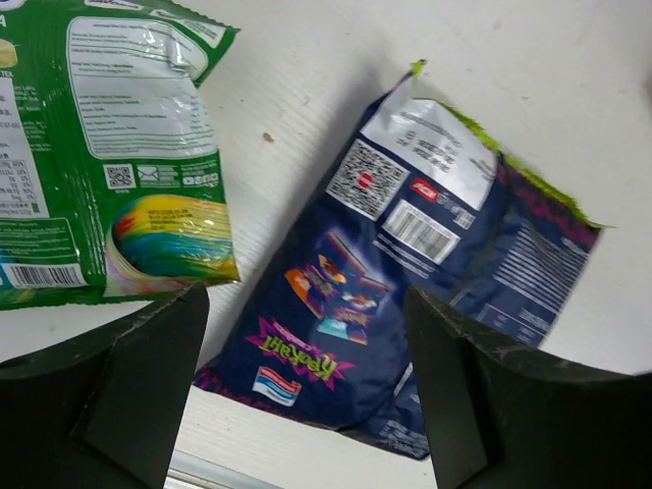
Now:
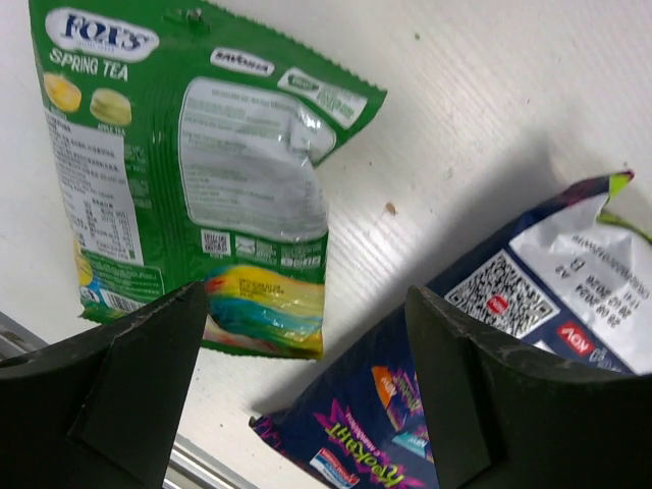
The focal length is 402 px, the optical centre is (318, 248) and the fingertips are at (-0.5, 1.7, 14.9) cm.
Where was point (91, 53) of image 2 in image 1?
out of view
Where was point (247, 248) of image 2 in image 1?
[150, 176]
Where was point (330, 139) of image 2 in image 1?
[203, 58]
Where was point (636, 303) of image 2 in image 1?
[455, 151]
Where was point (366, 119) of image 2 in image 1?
[227, 43]
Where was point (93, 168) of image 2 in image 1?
out of view
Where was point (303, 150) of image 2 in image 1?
[182, 66]
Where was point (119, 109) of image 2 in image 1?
[3, 52]
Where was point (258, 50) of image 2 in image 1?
out of view
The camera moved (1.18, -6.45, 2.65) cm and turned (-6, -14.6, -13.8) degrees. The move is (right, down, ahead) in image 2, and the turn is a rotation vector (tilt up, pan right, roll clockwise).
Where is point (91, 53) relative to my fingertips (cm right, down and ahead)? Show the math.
Same point in image 1: out of view, so can't triangulate
Depth by eye ~ 13.6 cm
Right of the camera ~ -7.8 cm
Down from the camera ~ -6.7 cm
Offset = (right, down, depth) - fingertips = (-7.8, -6.7, 13.6) - (-0.5, 1.7, 14.9) = (-7.3, -8.4, -1.3) cm
Between the fingers? no
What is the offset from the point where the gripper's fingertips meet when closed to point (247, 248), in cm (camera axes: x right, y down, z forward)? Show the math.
Same point in image 1: (150, 176)
Lens distortion: small
With the camera's turn undone = (150, 176) rotated by (6, 14.6, 13.8) degrees = (283, 113)
Shift in y = 113 - 248 = -135 px
Pixels from centre = 113 - 248 = -135 px
Depth = (focal length * move down - pixels from centre * move ahead) / shift = (402 * (-6.45) - (-135) * 2.65) / (-135) = (-2592.9 - (-357.75)) / (-135) = -2235.15 / (-135) = 16.6 cm
Right of the camera = (x - centre x) * depth / focal length = (247 - 318) * 16.6 / 402 = -2.9 cm
Down from the camera = (y - centre y) * depth / focal length = (248 - 248) * 16.6 / 402 = 0.0 cm
Offset = (right, down, depth) - fingertips = (-2.9, 0.0, 16.6) - (-0.5, 1.7, 14.9) = (-2.4, -1.7, 1.7) cm
Between the fingers? no
